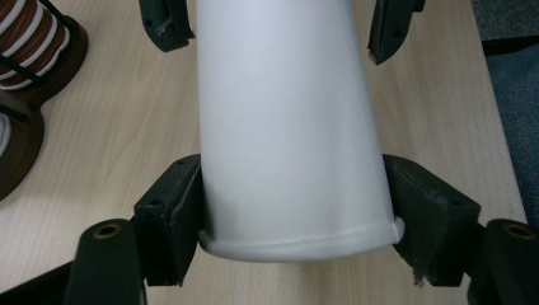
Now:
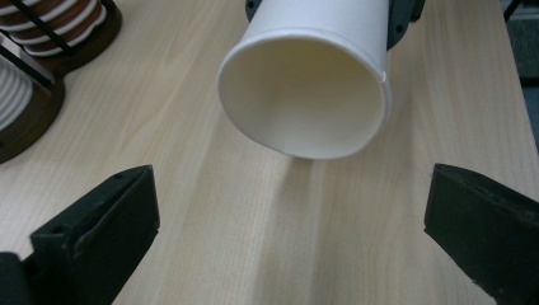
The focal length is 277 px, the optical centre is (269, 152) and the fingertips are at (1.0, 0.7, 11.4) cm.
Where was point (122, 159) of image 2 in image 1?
[109, 186]
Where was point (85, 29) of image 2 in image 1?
[52, 56]
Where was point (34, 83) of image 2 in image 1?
[12, 119]
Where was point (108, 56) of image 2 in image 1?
[80, 79]
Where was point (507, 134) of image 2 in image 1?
[476, 120]
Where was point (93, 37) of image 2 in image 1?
[61, 62]
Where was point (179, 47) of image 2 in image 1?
[149, 62]
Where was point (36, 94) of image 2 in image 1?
[15, 130]
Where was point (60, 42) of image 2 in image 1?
[28, 74]
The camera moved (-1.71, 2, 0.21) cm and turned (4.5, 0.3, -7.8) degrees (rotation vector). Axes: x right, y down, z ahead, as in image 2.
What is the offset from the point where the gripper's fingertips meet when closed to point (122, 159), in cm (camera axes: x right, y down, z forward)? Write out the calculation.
Same point in image 1: (109, 186)
Lens distortion: small
Corrected for the turn = (109, 186) rotated by (-4.5, -0.3, 7.8) degrees = (101, 186)
Shift in y = 186 - 159 = 27 px
Pixels from centre = 186 - 152 = 34 px
Depth = (focal length · move down - pixels from centre · move ahead) / shift = (277 · 2 - 34 · 0.21) / 27 = (554 - 7.14) / 27 = 546.86 / 27 = 20.3 cm
Right of the camera = (x - centre x) · depth / focal length = (122 - 269) · 20.3 / 277 = -10.8 cm
Down from the camera = (y - centre y) · depth / focal length = (159 - 152) · 20.3 / 277 = 0.5 cm
Offset = (right, down, depth) - fingertips = (-10.8, 0.5, 20.3) - (1.0, 0.7, 11.4) = (-11.8, -0.2, 8.9) cm
Would the fingertips close on that exact spot? no
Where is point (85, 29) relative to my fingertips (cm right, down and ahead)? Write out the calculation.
Same point in image 1: (52, 56)
Lens distortion: small
Corrected for the turn = (52, 56) rotated by (-4.5, -0.3, 7.8) degrees = (69, 52)
Shift in y = 52 - 29 = 23 px
Pixels from centre = 52 - 152 = -100 px
Depth = (focal length · move down - pixels from centre · move ahead) / shift = (277 · 2 - (-100) · 0.21) / 23 = (554 - (-21)) / 23 = 575 / 23 = 25.0 cm
Right of the camera ≈ -16.8 cm
Down from the camera ≈ -11.2 cm
Offset = (right, down, depth) - fingertips = (-16.8, -11.2, 25.0) - (1.0, 0.7, 11.4) = (-17.8, -11.9, 13.6) cm
Would the fingertips close on that exact spot? no
